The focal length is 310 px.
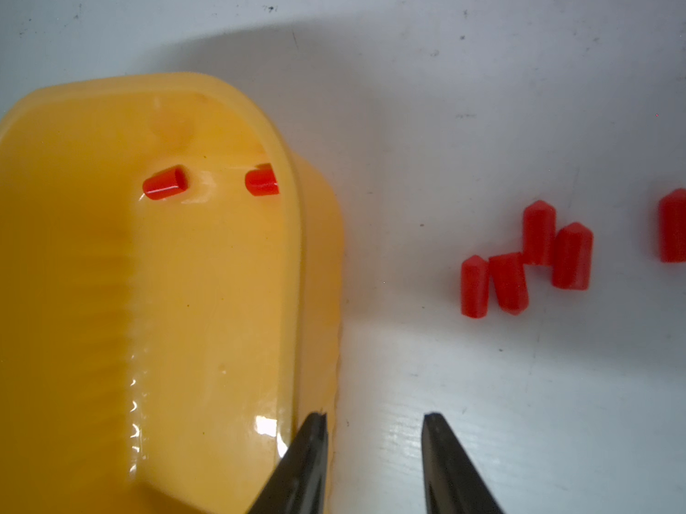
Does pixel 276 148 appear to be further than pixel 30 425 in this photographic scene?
No

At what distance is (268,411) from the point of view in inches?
6.77

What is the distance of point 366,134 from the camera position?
148 mm

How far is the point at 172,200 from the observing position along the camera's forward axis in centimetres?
18.9

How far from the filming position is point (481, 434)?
0.440 feet

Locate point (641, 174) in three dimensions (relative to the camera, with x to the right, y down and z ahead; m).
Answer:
(0.115, -0.030, 0.109)

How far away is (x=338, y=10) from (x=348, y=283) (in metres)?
0.125

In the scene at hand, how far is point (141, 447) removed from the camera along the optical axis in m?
0.207

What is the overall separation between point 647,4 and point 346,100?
0.403 feet

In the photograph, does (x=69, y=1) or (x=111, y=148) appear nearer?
(x=111, y=148)

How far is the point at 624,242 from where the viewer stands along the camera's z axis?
112mm

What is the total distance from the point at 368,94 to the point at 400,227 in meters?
0.062

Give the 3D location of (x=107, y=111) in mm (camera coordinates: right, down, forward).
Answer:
(-97, -56, 136)

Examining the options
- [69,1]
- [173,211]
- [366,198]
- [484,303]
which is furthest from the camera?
[69,1]

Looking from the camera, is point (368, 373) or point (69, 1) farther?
point (69, 1)

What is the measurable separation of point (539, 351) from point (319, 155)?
13.1 centimetres

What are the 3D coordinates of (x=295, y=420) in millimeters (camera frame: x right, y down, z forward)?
(-14, 45, 94)

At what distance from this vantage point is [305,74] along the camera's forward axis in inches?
6.27

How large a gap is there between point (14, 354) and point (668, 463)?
287 millimetres

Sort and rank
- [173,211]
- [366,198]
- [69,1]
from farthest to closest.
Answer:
[69,1]
[173,211]
[366,198]

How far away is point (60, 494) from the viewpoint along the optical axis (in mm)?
177

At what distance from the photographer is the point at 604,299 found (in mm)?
115

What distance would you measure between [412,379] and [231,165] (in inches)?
5.49
